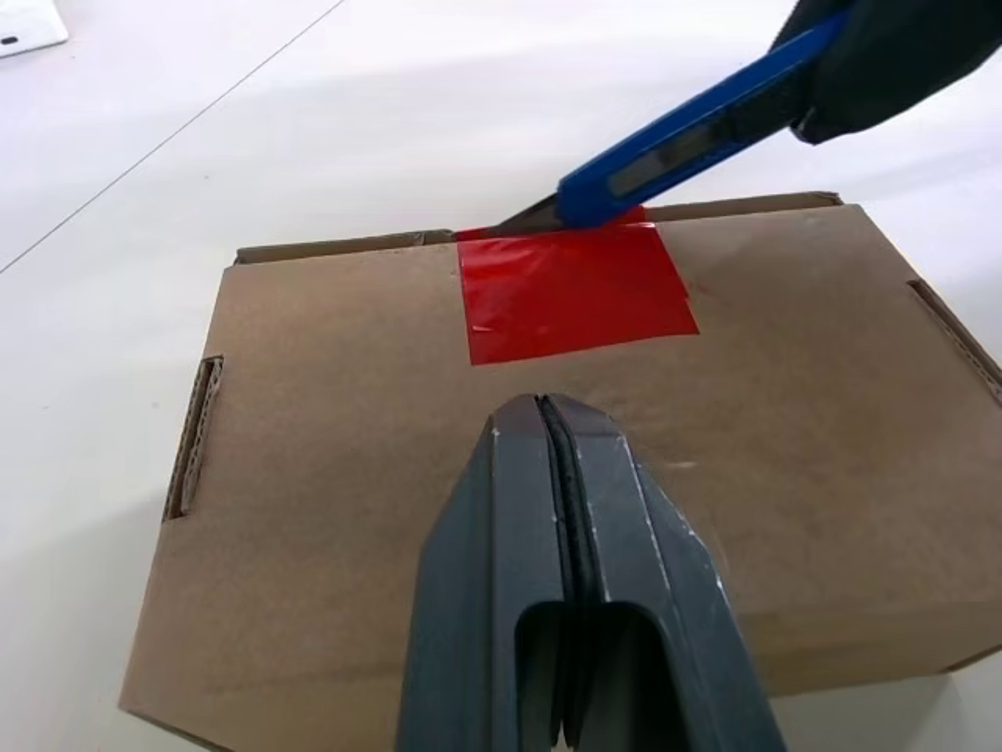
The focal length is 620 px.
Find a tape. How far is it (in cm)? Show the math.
Position in the image: (570, 293)
Edges: (464, 304), (678, 276)
Apparent span = √((678 − 464)² + (304 − 276)²) = 216 px
True span ≈ 4.6 cm
Depth = focal length × true span ÷ apparent span = 620 × 4.6 ÷ 216 = 13.2 cm
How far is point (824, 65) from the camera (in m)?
0.13
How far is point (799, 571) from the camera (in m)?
0.09
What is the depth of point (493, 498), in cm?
6.6
